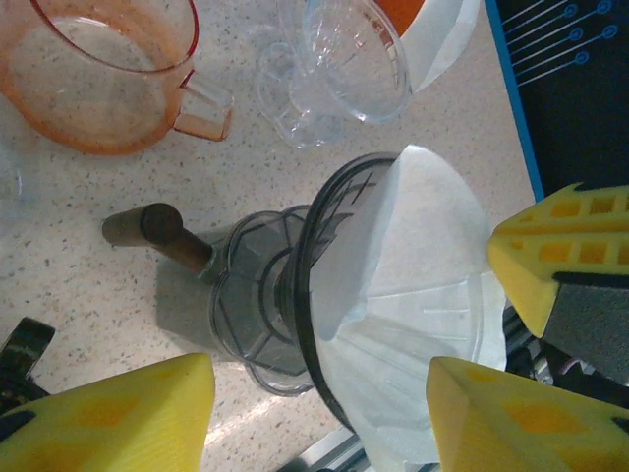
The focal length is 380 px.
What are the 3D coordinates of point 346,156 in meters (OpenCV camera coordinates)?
(0.031, -0.076, 0.373)

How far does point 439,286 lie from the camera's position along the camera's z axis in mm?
153

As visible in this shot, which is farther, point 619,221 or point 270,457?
point 270,457

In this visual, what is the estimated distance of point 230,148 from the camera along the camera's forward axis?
0.977ft

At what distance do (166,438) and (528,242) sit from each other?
0.140 metres

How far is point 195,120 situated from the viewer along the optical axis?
0.822 feet

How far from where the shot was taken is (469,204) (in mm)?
154

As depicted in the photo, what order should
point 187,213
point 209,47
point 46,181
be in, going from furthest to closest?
point 209,47, point 187,213, point 46,181

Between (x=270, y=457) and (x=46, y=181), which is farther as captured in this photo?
(x=270, y=457)

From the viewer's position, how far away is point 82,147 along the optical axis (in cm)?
23.3

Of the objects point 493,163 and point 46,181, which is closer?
point 46,181

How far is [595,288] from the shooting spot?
4.73 inches

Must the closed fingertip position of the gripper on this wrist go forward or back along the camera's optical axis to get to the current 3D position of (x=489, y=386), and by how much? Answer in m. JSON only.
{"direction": "back", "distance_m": 0.021}

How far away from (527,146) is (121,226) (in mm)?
652

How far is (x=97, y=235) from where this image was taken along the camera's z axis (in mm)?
234

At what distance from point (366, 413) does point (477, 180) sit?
0.463m

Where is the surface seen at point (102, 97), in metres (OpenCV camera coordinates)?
(-0.138, -0.090, 0.247)

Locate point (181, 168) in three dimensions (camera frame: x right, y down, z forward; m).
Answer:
(-0.095, -0.048, 0.272)

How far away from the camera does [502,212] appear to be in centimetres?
54.3

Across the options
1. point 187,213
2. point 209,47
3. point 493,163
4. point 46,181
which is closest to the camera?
point 46,181

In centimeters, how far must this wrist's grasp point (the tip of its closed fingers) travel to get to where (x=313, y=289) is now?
2.9

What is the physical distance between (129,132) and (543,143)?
0.651m

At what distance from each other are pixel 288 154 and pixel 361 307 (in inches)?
9.72

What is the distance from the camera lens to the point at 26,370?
0.146 meters

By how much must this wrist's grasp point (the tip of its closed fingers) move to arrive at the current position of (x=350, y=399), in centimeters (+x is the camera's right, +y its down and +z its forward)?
(1.0, 1.6, 2.3)

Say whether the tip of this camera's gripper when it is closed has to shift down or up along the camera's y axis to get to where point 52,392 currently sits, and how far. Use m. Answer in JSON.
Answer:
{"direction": "down", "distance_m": 0.053}

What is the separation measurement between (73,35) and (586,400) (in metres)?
0.308
